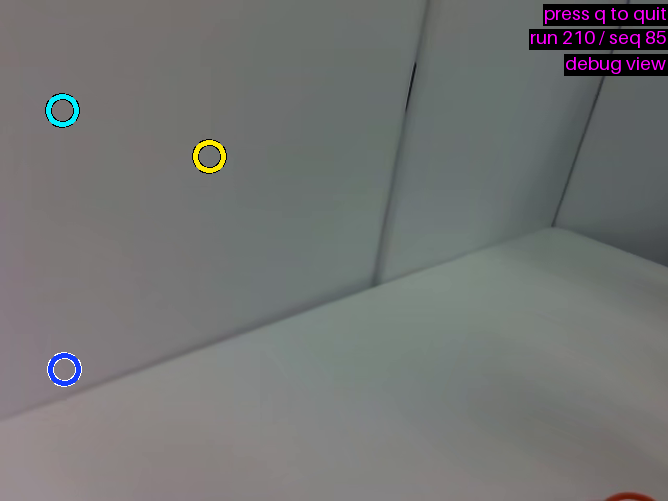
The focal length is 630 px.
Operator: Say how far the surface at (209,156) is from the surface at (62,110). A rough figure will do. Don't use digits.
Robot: One hundred eight millimetres.
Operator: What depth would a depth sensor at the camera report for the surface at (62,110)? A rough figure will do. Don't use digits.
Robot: Three hundred sixty-one millimetres.
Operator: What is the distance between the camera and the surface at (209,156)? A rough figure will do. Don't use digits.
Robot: Four hundred forty-six millimetres.
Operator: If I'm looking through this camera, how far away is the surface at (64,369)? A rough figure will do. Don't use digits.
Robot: Four hundred twenty-four millimetres.
